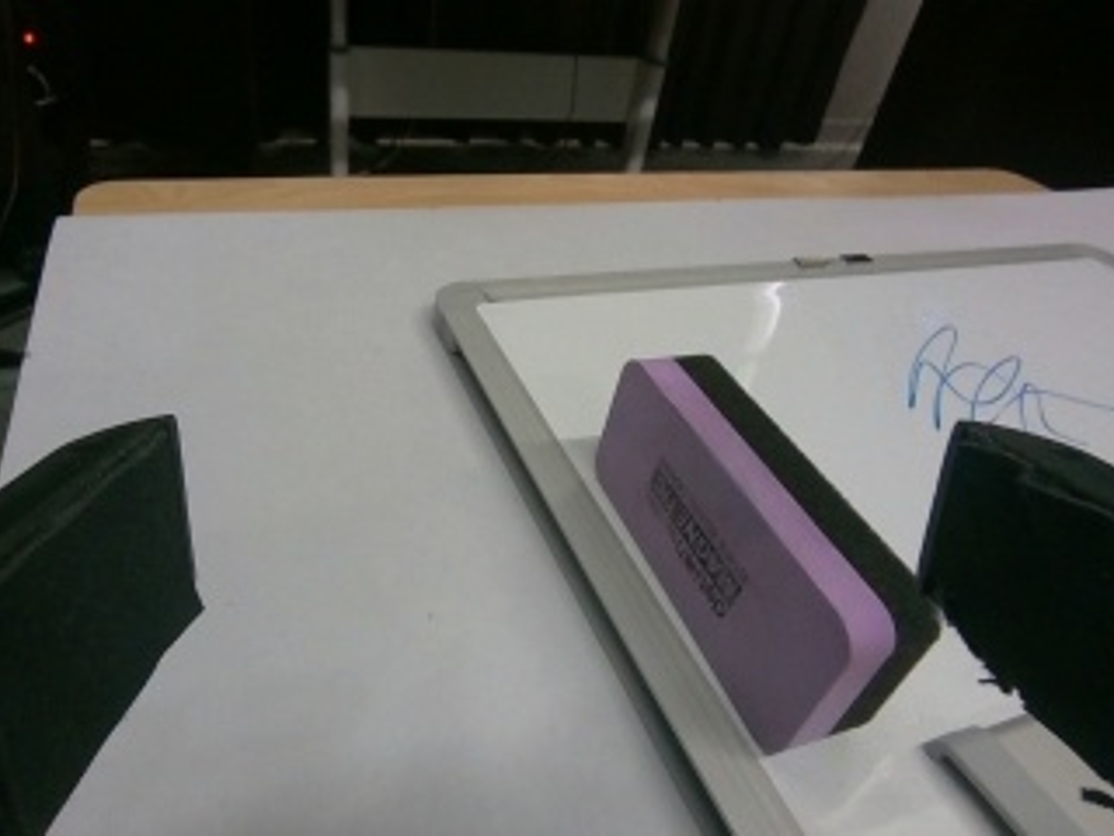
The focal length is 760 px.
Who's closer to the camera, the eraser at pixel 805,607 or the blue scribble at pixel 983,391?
The eraser.
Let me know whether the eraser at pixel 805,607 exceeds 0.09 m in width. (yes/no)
No.
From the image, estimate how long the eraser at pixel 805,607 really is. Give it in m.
Approximately 0.111 m.
